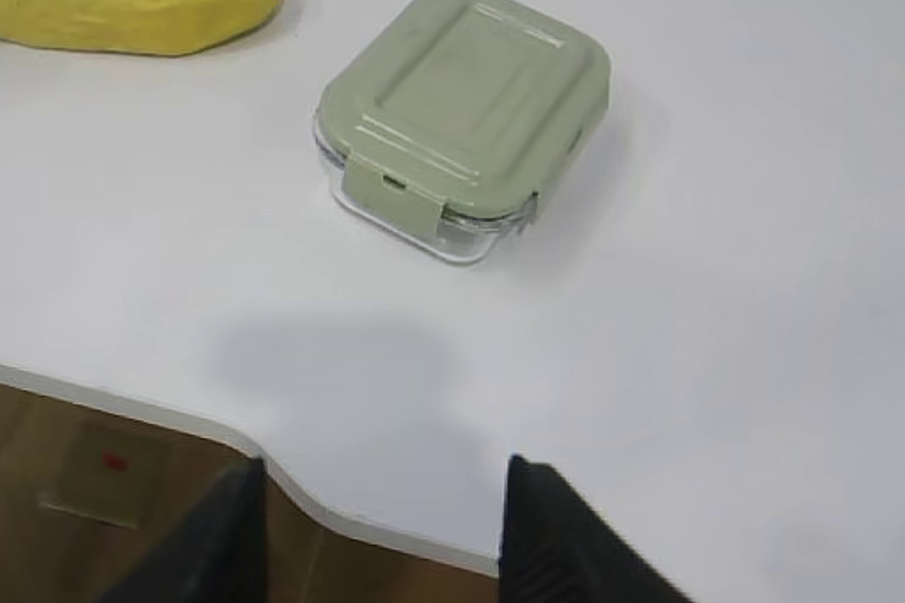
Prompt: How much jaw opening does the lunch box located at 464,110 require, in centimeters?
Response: I'd say 10.8 centimeters.

